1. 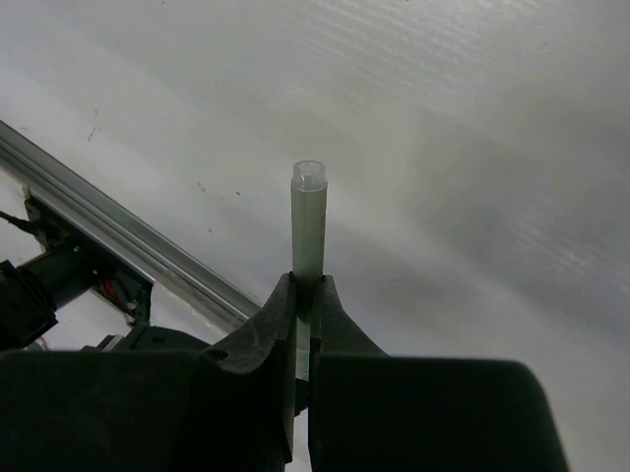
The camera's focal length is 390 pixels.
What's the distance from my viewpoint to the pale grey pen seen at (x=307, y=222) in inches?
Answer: Approximately 4.8 inches.
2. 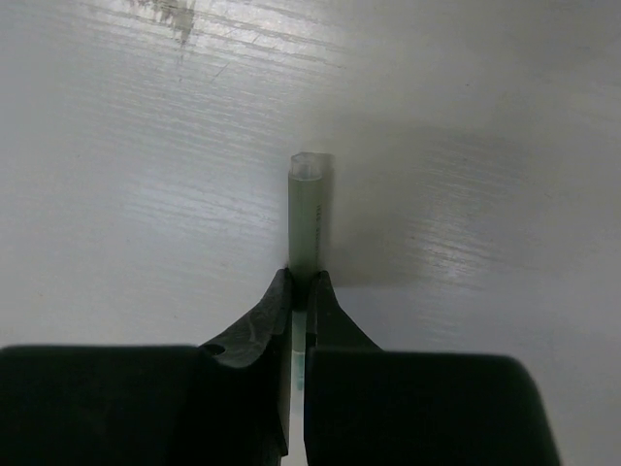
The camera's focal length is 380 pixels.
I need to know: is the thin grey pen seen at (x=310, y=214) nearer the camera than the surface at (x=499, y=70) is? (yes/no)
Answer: No.
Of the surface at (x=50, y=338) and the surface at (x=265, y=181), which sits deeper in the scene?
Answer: The surface at (x=50, y=338).
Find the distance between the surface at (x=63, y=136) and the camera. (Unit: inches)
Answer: Approximately 5.2 inches.
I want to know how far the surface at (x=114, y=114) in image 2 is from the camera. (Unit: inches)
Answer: Approximately 5.0 inches.
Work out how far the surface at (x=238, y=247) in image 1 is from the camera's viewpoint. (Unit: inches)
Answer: Approximately 12.6 inches.
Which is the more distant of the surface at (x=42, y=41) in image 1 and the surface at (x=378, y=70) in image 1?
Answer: The surface at (x=42, y=41) in image 1.
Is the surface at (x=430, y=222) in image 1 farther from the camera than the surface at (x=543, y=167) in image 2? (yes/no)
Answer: Yes.
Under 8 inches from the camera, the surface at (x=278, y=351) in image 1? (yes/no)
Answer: Yes.
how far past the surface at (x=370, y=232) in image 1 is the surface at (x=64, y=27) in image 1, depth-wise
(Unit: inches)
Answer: Approximately 1.8 inches.
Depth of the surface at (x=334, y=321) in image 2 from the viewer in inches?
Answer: Approximately 3.6 inches.
